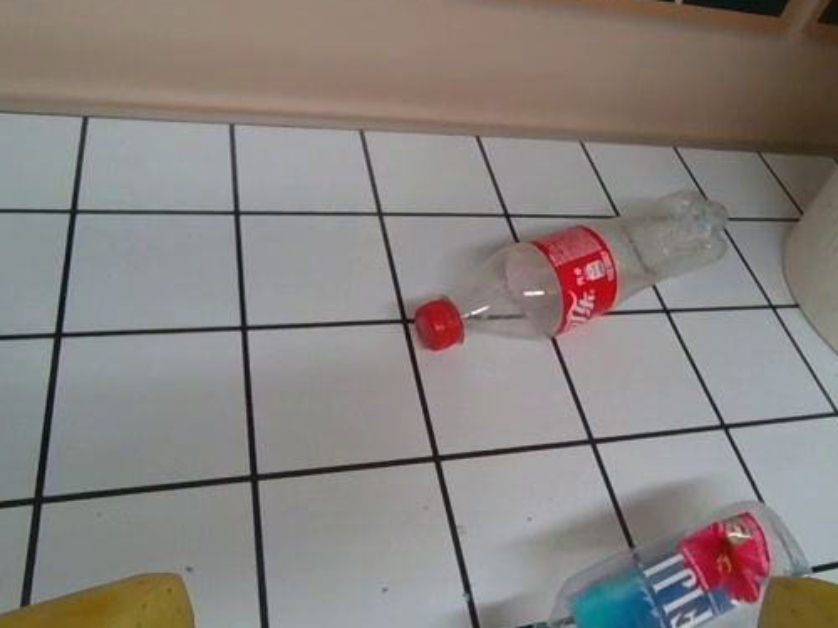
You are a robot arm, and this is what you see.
If this photo were printed and then turned round through a full circle, which side would the blue-capped bottle at (639, 615) be on, left or right?
right
Is the blue-capped bottle at (639, 615) closer to the image's left edge than to its right edge?
no
Fill the blank with right or left so the sentence is incorrect for the camera view: 'The gripper is not to the ___ of the red label at (582, 262).'
left
Should the camera swing left or right to carry the red label at (582, 262) away from the centre of the view?
left
